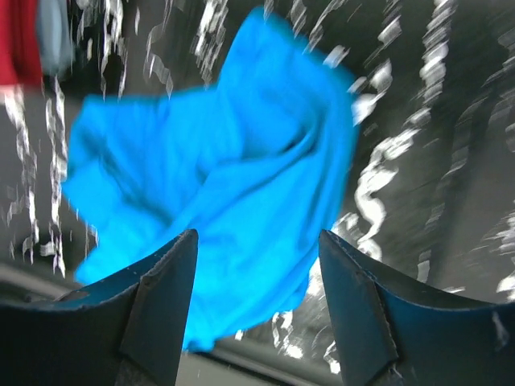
The separation between the fingertips and the blue cloth at (x=240, y=160) measures 5.4 inches.
From the hand's current position, the red t-shirt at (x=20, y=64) is to the left.
Ignoring sideways offset, the red t-shirt is ahead of the fingertips along the tool axis by 6.7 inches.
